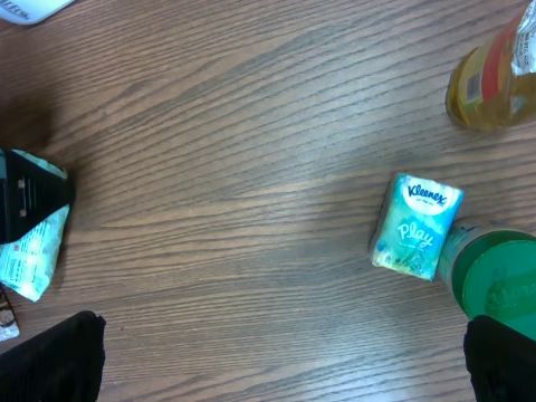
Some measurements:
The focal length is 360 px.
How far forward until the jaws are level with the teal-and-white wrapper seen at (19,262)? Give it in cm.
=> The teal-and-white wrapper seen at (19,262): 20.8 cm.
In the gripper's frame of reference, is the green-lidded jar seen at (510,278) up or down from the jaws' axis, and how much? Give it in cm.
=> The TCP, moving up or down in the gripper's own frame to center on the green-lidded jar seen at (510,278), needs to go 6.1 cm down.
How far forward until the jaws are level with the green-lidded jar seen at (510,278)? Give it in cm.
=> The green-lidded jar seen at (510,278): 10.5 cm.
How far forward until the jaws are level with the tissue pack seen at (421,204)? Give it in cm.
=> The tissue pack seen at (421,204): 16.9 cm.
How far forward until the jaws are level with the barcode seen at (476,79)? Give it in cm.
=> The barcode seen at (476,79): 15.9 cm.
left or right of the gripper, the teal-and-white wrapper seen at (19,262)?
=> Going by the photo, left.
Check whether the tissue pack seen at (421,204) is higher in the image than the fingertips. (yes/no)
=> Yes.
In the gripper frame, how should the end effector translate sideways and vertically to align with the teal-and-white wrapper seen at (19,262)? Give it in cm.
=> It's 25.8 cm to the left and 12.2 cm down.
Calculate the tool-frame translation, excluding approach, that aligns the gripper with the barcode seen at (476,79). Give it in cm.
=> The in-plane displacement from the gripper axis to the barcode seen at (476,79) amounts to 11.1 cm to the right and 4.7 cm up.
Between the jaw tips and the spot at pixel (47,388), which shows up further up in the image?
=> The jaw tips are further up in the image.
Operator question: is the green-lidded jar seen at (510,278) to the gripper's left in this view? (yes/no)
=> No.
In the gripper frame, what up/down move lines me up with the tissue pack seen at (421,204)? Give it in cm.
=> For the arm to point straight at the tissue pack seen at (421,204), its up/down shift in the gripper's frame is 4.3 cm down.
